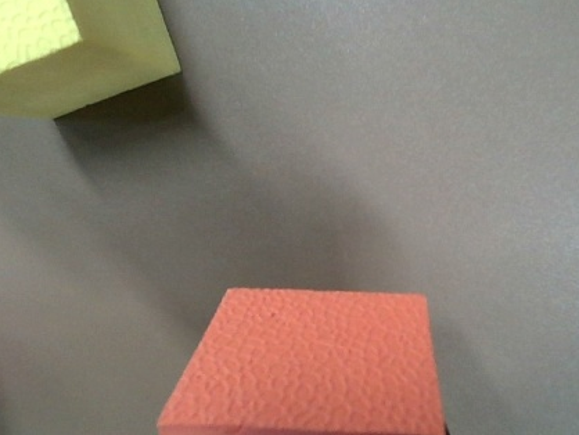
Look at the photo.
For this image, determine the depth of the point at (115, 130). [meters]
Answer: 0.229 m.
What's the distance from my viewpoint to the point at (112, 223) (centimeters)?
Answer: 23.6 cm.
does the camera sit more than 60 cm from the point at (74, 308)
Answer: Nope.
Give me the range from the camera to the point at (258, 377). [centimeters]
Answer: 11.9 cm.
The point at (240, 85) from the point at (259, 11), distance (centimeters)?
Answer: 2.8 cm.
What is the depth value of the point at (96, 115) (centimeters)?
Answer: 23.0 cm.
